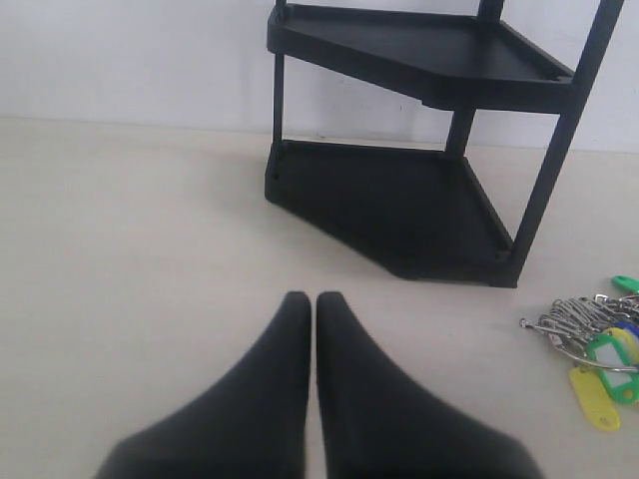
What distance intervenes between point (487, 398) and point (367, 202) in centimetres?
23.7

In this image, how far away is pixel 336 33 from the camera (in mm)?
425

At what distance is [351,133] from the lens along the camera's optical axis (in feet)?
2.238

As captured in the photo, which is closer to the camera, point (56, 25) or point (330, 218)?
point (330, 218)

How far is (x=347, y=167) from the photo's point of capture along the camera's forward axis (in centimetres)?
58.2

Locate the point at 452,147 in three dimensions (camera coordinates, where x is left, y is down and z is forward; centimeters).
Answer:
(-16.6, -8.7, 60.7)

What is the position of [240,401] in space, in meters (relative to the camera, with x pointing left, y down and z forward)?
(0.011, 0.026, 0.070)

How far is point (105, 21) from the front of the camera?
23.89 inches

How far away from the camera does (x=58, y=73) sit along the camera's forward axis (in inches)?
25.22

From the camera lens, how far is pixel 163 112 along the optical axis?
2.182 ft

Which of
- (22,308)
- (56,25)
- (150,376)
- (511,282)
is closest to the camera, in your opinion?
(150,376)

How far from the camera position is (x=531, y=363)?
1.183 feet

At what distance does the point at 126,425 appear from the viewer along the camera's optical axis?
303 mm

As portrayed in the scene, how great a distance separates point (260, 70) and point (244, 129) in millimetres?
83

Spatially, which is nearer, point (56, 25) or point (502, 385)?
point (502, 385)

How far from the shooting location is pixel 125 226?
0.473 metres

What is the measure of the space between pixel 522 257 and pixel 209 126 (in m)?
0.440

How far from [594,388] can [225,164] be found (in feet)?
1.420

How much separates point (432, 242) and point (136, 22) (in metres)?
0.447

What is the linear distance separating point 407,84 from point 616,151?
490 mm

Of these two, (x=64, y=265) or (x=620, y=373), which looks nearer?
(x=620, y=373)

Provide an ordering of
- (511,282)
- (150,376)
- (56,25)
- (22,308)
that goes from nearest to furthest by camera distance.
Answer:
(150,376)
(22,308)
(511,282)
(56,25)

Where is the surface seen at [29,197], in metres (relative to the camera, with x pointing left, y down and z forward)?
(0.293, -0.021, 0.506)
